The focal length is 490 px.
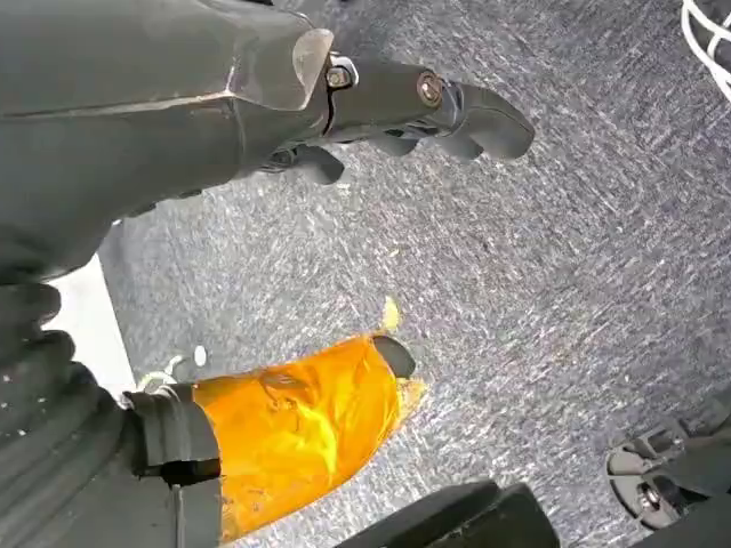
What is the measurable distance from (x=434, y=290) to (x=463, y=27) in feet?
1.124

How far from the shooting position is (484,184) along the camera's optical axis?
58.3cm

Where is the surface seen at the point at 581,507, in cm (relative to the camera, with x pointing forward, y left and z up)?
(49.8, -23.0, -24.8)

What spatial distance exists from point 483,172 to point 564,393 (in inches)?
10.72

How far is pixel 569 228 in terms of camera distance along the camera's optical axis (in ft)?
1.679

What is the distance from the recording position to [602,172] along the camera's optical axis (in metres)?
0.491

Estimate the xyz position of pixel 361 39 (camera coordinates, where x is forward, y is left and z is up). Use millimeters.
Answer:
(750, 5, 359)

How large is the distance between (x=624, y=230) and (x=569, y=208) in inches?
2.44

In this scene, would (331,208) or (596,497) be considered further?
(331,208)

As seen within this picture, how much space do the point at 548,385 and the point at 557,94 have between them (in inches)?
12.75

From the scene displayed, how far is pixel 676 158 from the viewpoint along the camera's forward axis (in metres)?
0.443

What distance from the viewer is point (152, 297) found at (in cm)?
122.9

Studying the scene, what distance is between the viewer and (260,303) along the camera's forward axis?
0.901 m

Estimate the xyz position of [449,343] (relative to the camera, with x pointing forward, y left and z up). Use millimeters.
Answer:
(614, -107, -88)

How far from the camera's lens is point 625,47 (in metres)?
0.483

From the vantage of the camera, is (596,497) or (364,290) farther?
(364,290)

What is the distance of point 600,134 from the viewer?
49.4 cm

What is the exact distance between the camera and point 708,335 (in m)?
0.424

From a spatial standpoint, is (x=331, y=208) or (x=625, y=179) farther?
(x=331, y=208)

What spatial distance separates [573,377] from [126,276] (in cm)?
121.0

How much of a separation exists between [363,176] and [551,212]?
29.9 centimetres
